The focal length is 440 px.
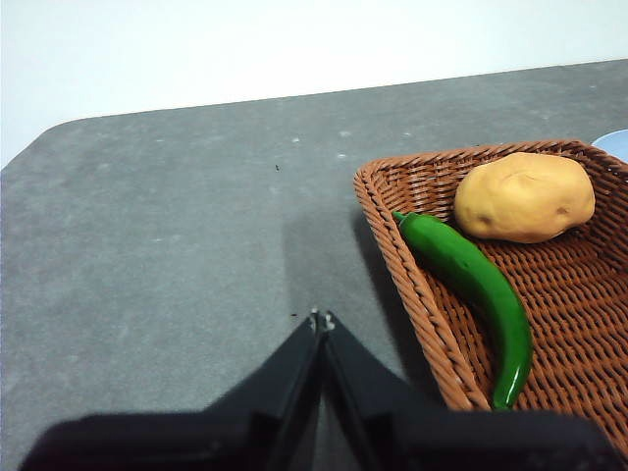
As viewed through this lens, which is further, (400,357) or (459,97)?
(459,97)

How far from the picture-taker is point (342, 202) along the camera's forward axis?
436 mm

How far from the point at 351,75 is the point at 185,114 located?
0.922 ft

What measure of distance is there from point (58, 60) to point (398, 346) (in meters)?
0.683

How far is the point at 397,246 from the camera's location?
0.257 m

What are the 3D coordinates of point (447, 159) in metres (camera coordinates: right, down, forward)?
(0.101, -0.062, 0.358)

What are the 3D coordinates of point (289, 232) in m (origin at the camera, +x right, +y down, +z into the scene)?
(-0.028, -0.004, 0.398)

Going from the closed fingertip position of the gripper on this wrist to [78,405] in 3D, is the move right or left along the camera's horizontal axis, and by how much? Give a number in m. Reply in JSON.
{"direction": "left", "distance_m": 0.140}

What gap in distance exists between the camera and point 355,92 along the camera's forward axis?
743mm

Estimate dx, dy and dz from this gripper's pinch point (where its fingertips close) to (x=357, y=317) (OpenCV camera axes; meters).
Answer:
(0.025, 0.028, 0.169)

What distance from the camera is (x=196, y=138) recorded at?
613 millimetres

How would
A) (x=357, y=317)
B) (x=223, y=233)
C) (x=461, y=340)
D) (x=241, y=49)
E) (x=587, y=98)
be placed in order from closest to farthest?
(x=461, y=340), (x=357, y=317), (x=223, y=233), (x=587, y=98), (x=241, y=49)

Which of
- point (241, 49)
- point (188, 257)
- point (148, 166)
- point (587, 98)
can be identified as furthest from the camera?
point (241, 49)

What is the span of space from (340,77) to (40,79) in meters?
0.467

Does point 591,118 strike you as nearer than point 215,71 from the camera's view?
Yes

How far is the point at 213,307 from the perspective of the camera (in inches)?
12.61

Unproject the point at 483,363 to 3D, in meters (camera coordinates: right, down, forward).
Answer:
(0.089, 0.070, 0.247)

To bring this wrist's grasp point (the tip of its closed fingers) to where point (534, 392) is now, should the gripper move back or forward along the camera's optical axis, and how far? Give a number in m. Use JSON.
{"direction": "forward", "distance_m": 0.096}

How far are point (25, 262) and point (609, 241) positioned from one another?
463mm

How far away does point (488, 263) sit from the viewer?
0.886ft

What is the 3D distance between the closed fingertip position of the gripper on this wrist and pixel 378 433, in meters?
0.070

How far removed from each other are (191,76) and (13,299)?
484 mm

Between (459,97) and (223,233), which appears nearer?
(223,233)

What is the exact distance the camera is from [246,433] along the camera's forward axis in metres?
0.054

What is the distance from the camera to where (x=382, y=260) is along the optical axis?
353mm

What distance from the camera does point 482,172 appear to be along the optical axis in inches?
12.69

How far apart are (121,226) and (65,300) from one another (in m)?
0.106
